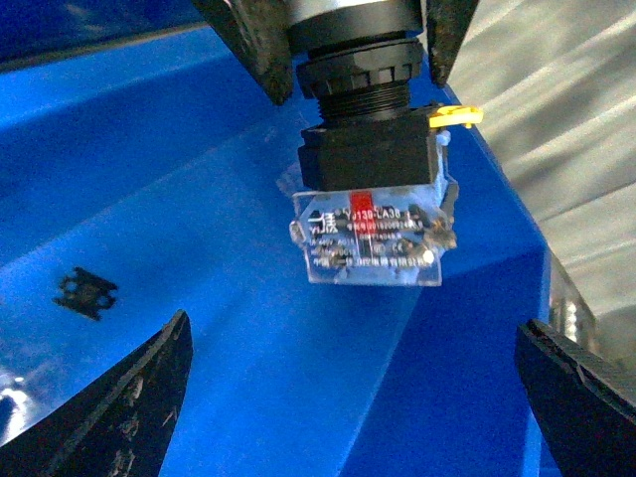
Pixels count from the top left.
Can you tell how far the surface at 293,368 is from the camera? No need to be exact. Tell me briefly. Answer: Somewhere near 386 millimetres.
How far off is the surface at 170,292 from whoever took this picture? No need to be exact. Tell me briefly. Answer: It's roughly 328 millimetres from the lens.
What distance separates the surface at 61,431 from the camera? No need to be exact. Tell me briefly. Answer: 62 millimetres from the camera.
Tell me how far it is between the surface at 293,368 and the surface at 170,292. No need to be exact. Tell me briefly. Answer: About 140 millimetres apart.
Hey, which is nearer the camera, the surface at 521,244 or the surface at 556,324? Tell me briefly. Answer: Looks like the surface at 521,244.
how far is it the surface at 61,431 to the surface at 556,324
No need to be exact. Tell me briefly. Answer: That's roughly 1238 millimetres.
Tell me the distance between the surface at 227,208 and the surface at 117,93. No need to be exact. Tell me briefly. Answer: Roughly 203 millimetres.
